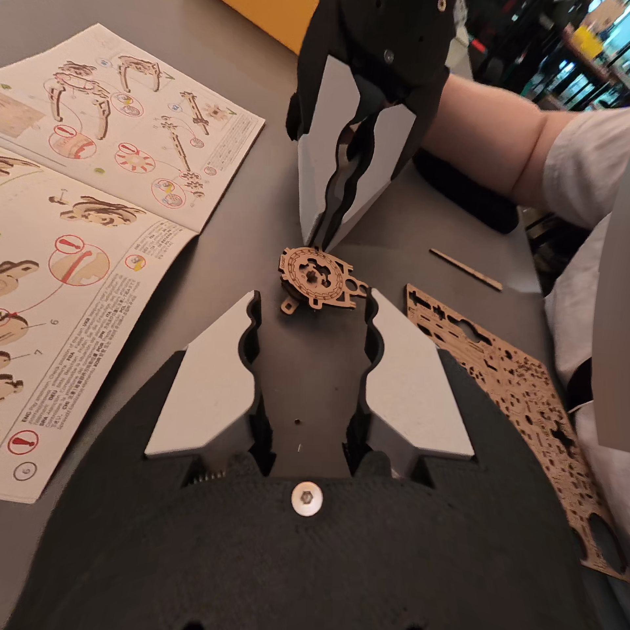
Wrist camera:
Q: how far away is the point at (499, 87) from the camera in this shot
A: The depth of the point at (499, 87) is 336.2 centimeters.
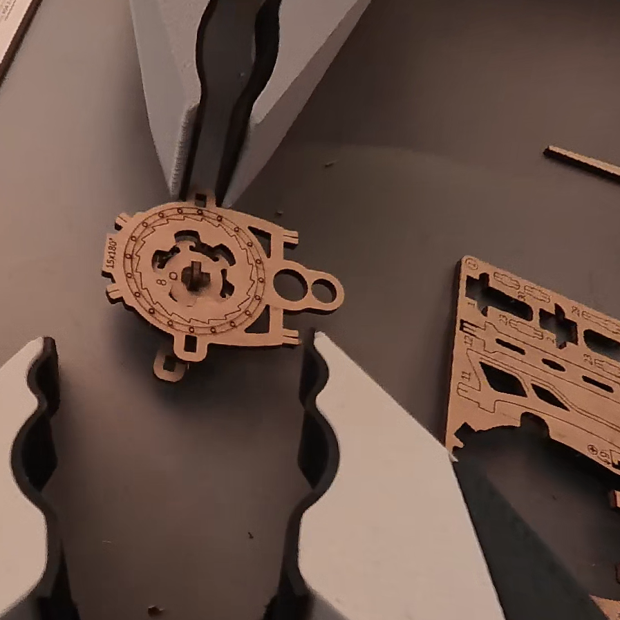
Q: how far away is the point at (441, 61) from the camera in this shot
A: The depth of the point at (441, 61) is 25.7 centimeters.
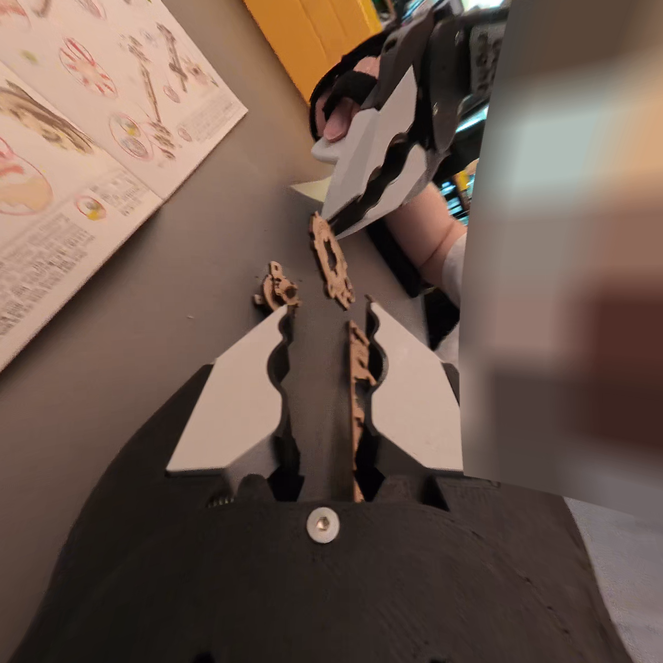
Q: how far away is the yellow panel at (315, 39) from the camera in this shot
A: The depth of the yellow panel at (315, 39) is 31.5 centimeters.
